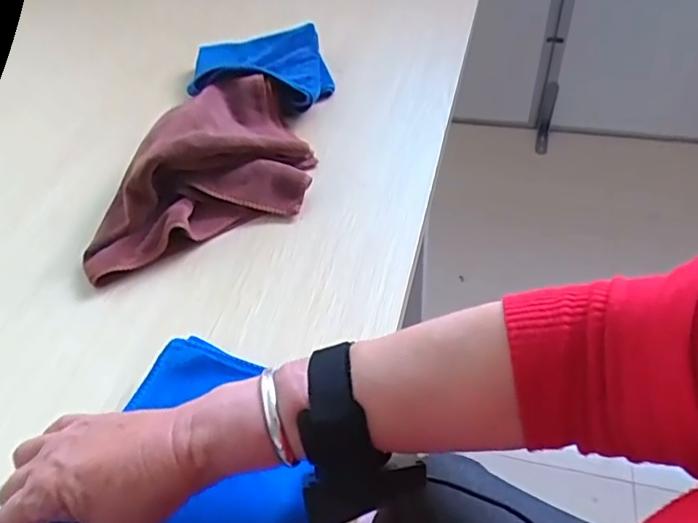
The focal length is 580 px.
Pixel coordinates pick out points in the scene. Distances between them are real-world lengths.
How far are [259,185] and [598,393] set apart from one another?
38.6cm

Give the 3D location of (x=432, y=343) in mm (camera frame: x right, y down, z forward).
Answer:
(41, 40, 283)

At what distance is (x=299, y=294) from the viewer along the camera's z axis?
1.612 ft

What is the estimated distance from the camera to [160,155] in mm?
524

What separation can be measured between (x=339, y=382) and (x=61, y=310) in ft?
1.041

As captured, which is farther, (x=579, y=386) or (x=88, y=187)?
(x=88, y=187)

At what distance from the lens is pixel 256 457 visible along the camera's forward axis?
0.978 ft

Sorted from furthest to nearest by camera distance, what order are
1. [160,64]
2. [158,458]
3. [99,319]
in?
1. [160,64]
2. [99,319]
3. [158,458]

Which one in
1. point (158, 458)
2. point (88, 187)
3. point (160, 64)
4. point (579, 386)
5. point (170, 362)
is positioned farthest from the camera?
point (160, 64)

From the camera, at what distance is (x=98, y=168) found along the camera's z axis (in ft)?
2.084

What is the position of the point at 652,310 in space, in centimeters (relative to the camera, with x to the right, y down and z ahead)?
(12.9, 2.1, 24.4)

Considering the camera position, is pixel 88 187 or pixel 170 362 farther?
pixel 88 187

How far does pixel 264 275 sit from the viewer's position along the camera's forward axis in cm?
50.3

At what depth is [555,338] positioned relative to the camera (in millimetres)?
268

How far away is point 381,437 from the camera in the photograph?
295 mm

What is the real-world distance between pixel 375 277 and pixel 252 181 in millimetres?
156

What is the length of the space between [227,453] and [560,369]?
0.170 m

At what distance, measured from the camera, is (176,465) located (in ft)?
0.965

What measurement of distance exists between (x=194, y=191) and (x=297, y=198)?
99 millimetres

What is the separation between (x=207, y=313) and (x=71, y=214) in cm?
20.8

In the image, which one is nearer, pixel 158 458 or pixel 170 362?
pixel 158 458

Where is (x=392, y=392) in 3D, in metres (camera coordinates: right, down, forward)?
(0.022, 0.065, 0.283)

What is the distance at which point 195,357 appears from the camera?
42.1 centimetres
